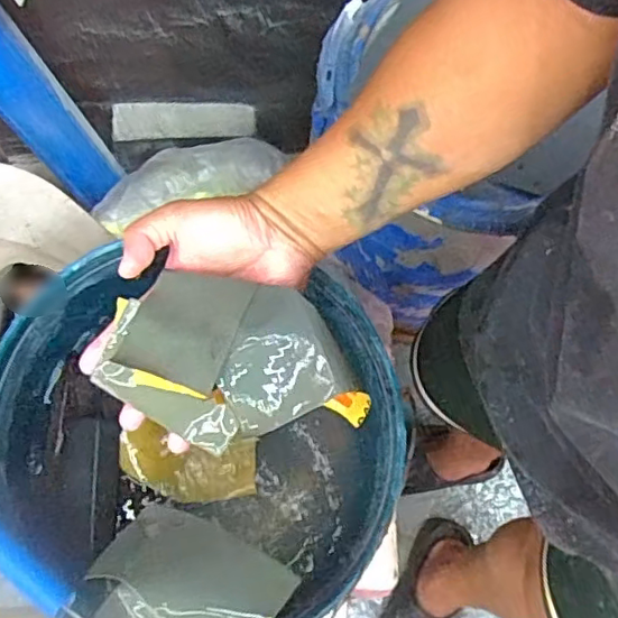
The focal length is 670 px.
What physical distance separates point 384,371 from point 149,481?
0.701 ft

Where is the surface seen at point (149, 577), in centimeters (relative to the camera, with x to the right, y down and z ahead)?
(-9.4, 15.7, 38.8)

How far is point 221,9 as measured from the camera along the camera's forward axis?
1.027 meters

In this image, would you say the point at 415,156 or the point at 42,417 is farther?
the point at 42,417

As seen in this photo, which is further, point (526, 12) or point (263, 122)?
point (263, 122)

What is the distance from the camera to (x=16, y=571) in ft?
1.324

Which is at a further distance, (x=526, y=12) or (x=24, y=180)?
(x=24, y=180)

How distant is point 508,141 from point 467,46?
59 mm

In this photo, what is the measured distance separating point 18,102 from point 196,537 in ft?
2.855

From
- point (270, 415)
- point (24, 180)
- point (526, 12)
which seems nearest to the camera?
point (526, 12)

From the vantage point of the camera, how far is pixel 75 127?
3.630ft

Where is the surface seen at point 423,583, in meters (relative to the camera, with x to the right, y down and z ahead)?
(0.178, 0.434, 1.085)

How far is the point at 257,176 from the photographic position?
1.123 meters

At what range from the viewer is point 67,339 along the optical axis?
0.564 meters

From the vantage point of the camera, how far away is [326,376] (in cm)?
40.2

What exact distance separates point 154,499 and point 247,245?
0.763 ft

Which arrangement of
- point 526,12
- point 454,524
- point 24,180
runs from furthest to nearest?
point 454,524 → point 24,180 → point 526,12

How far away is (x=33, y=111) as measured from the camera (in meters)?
1.048

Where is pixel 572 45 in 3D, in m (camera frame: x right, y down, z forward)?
(0.133, -0.134, 0.350)

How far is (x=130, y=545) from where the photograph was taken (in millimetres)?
406

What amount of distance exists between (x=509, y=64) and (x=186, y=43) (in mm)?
850

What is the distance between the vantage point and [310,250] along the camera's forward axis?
461mm

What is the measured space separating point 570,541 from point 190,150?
0.866 m
